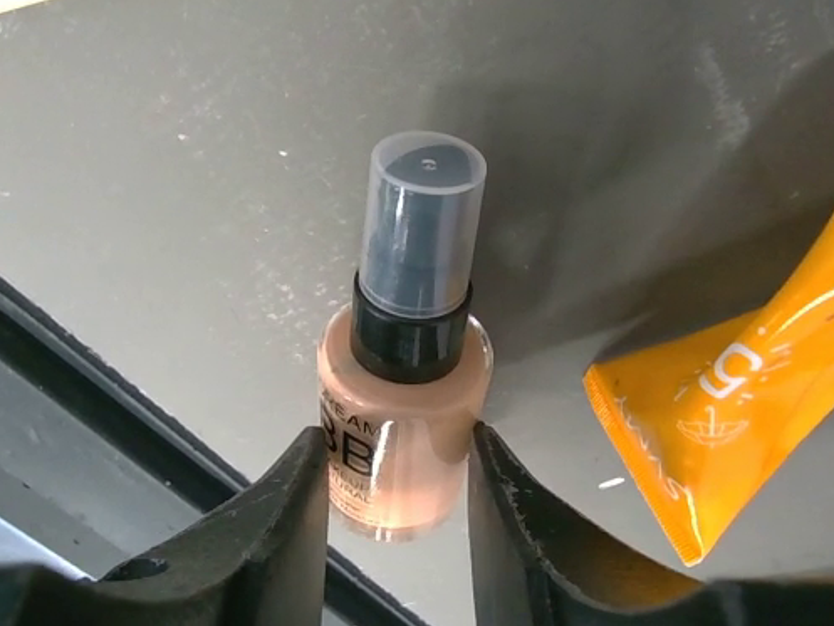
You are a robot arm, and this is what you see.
If this image had been mistakenly mirrored left-to-right, on which side of the orange-white tube would the tan bottle at (x=406, y=361) appear, left or right? -> Right
If the arm swaps the places of the tan bottle at (x=406, y=361) and the orange-white tube, which way does the orange-white tube travel in the image, left or right? -> Left
